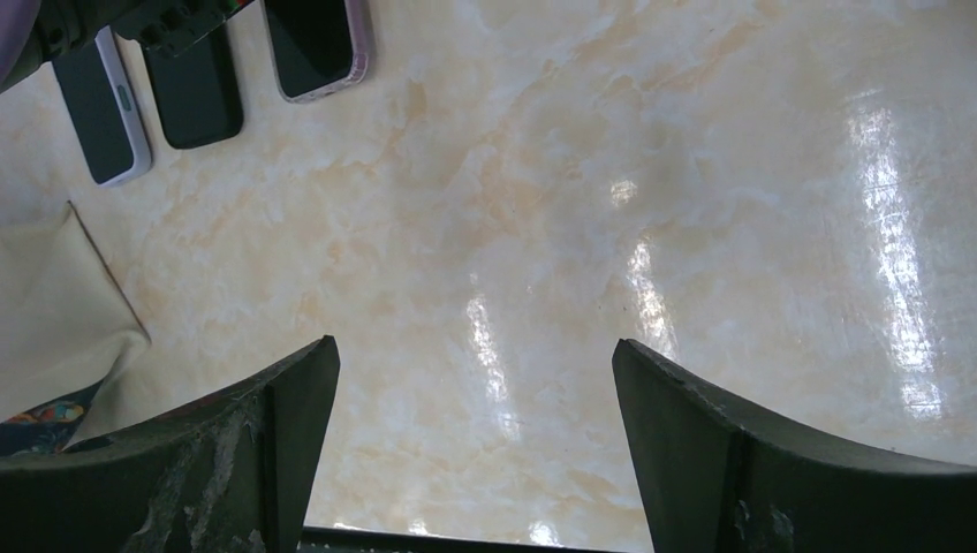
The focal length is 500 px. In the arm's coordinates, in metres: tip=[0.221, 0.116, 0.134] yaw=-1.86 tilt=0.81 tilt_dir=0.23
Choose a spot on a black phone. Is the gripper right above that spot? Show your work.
Black phone: at (191, 77)
Spot straight below the gripper: (588, 279)
Error right in the picture: about -0.272 m
Error up in the picture: about 0.117 m
Picture right, in the arm's axes = (cos(yaw), sin(yaw)) = (cos(-1.86), sin(-1.86)) = (-0.285, -0.958)
Picture up, in the arm's axes = (-sin(yaw), cos(yaw)) = (0.958, -0.285)
Move = error right * picture right + error up * picture up = -0.272 * (-0.285, -0.958) + 0.117 * (0.958, -0.285) = (0.190, 0.227) m
New position = tip + move = (0.221, 0.116) + (0.190, 0.227) = (0.411, 0.343) m
Length of the move = sqrt(0.190^2 + 0.227^2) = 0.296 m
Lined up (within 0.02 m)? 0.296 >= 0.02, so no
